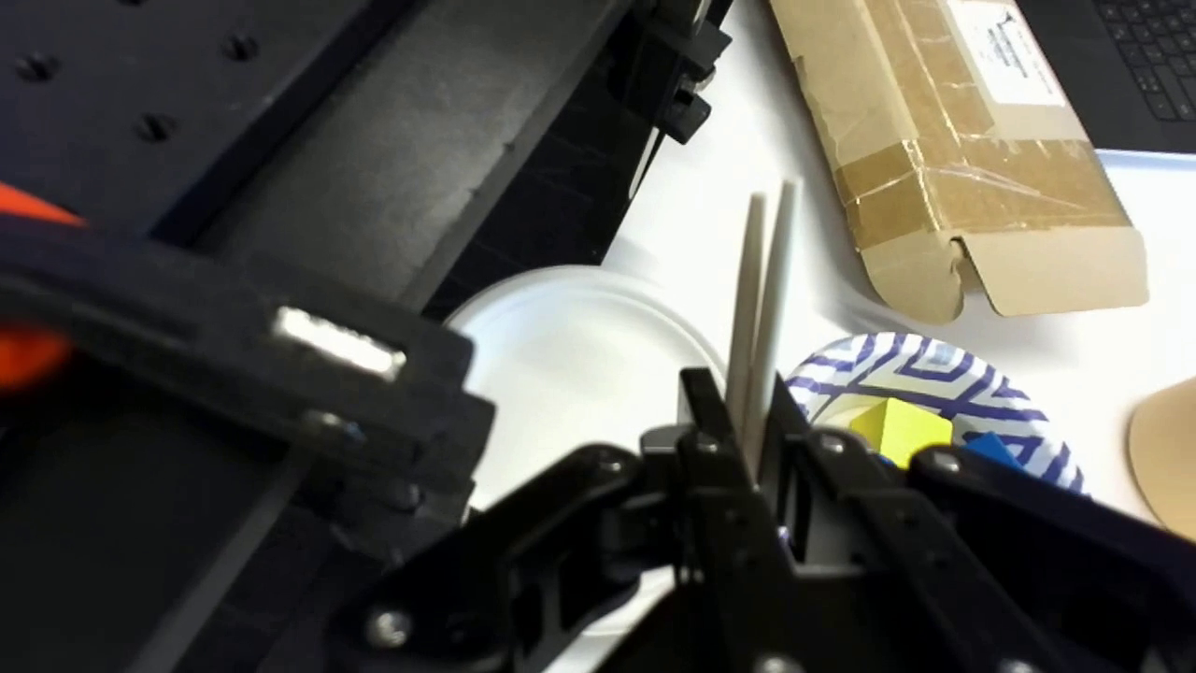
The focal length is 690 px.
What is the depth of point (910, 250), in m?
0.321
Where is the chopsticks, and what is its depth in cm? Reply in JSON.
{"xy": [770, 279], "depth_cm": 14.9}
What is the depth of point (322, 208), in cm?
14.8
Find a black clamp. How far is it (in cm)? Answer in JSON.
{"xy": [374, 355], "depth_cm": 8.9}
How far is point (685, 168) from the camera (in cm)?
36.0
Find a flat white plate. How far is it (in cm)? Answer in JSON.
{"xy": [571, 364], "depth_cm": 30.0}
